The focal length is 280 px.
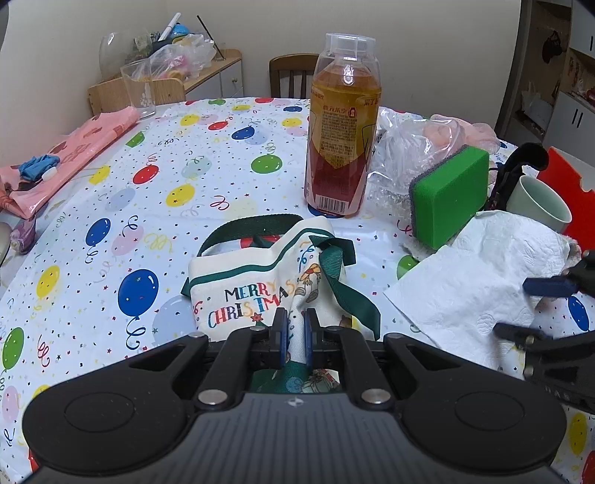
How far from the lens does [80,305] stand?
0.211m

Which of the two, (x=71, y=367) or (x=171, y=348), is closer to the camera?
(x=171, y=348)

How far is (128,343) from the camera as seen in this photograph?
0.192 m

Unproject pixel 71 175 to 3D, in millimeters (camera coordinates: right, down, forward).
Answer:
(-409, -132, 376)

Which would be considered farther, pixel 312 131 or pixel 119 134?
pixel 119 134

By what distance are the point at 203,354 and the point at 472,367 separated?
8.4 centimetres

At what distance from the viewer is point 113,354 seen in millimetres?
183

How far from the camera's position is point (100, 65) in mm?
518

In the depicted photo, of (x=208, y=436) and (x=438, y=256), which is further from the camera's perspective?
(x=438, y=256)

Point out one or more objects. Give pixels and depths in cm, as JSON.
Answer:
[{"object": "juice bottle", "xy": [342, 126], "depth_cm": 22.4}, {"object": "balloon-print tablecloth", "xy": [156, 178], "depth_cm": 35.5}]

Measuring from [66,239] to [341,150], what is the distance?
34.9 cm

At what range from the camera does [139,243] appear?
26.8 centimetres

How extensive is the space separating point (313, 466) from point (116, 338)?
222mm

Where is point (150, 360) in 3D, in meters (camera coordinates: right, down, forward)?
(-0.045, 0.035, 0.073)

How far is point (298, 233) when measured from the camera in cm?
19.4

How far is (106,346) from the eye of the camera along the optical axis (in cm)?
18.7

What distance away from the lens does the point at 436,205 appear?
0.703ft

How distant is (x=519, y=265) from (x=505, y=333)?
0.063 meters
